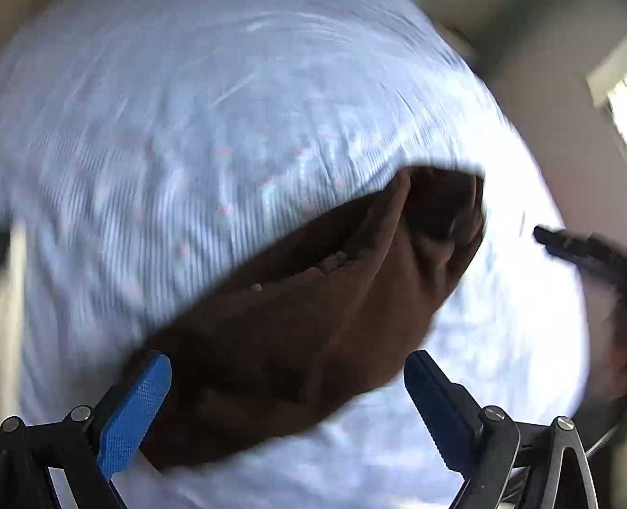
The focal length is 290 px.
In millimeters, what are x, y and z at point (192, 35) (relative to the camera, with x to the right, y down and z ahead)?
(-226, -449, 427)

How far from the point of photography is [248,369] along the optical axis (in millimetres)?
232

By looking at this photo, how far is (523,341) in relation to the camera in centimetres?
43.3

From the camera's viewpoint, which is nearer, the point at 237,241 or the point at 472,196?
the point at 237,241

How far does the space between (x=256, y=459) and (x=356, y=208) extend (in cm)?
29.7

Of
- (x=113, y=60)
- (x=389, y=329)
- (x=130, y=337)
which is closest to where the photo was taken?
(x=130, y=337)

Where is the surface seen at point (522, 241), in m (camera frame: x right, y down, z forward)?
(0.470, -0.036, 0.531)

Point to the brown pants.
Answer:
(315, 310)

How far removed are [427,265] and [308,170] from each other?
199 millimetres

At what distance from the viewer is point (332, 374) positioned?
10.13 inches

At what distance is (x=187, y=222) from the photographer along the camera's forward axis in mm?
299

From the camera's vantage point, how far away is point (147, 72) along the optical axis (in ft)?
1.176

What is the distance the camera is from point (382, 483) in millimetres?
269

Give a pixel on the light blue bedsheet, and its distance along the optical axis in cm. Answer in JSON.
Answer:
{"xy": [196, 116], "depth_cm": 35.2}

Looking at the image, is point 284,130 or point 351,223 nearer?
point 351,223

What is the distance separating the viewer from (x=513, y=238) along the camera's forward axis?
517mm

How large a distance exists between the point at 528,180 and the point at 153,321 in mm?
946

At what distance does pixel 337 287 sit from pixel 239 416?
0.472 ft

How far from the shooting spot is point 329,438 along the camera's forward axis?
0.271m
